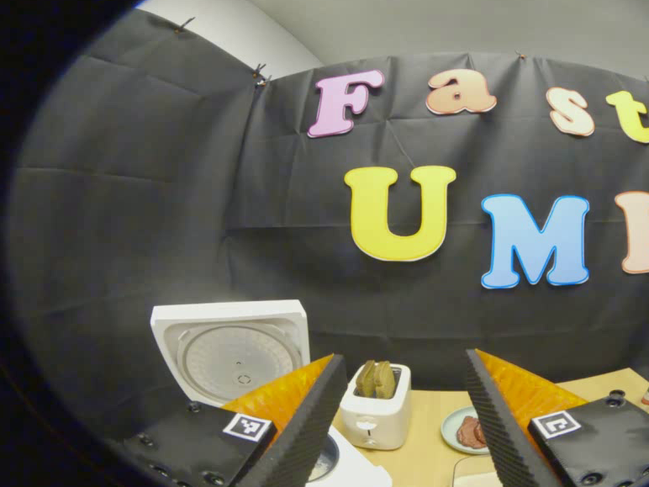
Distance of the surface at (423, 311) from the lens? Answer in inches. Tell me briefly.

The surface at (423, 311) is at a depth of 29.6in.

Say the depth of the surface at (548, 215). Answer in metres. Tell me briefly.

Seen from the camera, the surface at (548, 215) lies at a depth of 0.575m.

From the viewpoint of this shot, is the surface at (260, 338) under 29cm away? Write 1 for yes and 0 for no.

0

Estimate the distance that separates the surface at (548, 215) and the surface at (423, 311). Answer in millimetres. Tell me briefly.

Straight-line distance, the surface at (548, 215) to the surface at (423, 311): 515mm.

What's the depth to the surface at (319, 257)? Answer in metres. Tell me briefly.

The depth of the surface at (319, 257) is 0.901m.

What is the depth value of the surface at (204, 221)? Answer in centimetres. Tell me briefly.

The surface at (204, 221) is at a depth of 96.0cm.

